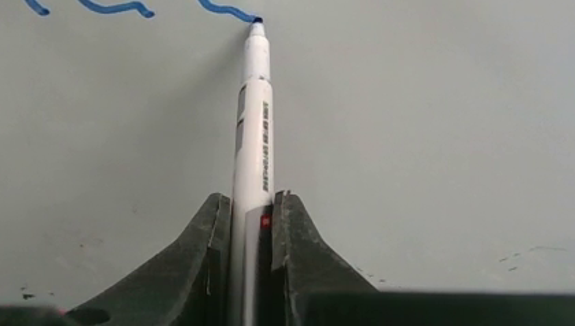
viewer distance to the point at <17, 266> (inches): 11
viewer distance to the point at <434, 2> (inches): 8
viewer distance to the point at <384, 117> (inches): 9
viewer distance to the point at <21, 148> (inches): 9
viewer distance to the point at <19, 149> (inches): 9
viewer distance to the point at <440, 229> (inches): 12
